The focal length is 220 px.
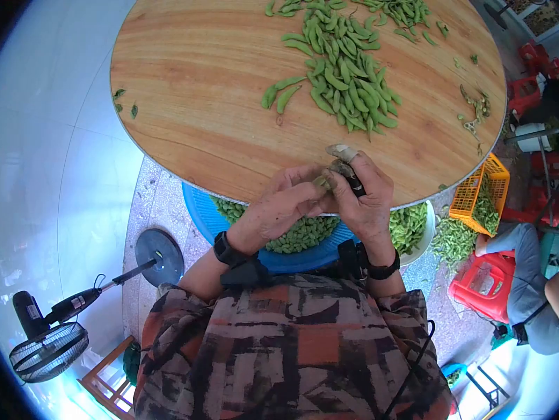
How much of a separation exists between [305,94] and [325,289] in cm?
30.8

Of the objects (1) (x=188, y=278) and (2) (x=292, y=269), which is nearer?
(1) (x=188, y=278)

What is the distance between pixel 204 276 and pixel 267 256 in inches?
6.00

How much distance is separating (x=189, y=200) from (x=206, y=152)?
11.3 centimetres

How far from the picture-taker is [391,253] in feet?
0.886

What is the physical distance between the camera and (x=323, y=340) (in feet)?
0.747

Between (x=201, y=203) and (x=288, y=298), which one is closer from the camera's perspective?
(x=288, y=298)

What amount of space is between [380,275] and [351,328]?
9.7cm

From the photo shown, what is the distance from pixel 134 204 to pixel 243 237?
1.254 m

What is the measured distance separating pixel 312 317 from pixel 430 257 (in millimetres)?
1160

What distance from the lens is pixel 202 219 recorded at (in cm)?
39.0

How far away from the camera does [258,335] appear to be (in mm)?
234

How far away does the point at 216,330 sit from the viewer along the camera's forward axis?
0.761ft

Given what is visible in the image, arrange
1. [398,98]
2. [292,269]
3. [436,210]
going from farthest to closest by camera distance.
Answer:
[436,210] > [292,269] > [398,98]

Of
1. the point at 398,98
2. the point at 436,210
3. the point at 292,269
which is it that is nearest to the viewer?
the point at 398,98

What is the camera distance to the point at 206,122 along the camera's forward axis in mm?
324

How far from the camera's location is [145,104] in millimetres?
330

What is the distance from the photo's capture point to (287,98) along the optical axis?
0.303 m

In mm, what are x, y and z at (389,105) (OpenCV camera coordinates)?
(181, -173, 291)

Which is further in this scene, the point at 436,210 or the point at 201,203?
the point at 436,210

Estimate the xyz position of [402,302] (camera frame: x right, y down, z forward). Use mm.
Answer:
(211, 165, 306)

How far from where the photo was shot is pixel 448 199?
99.2 centimetres

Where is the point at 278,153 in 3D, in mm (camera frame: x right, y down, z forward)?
(-2, -85, 320)
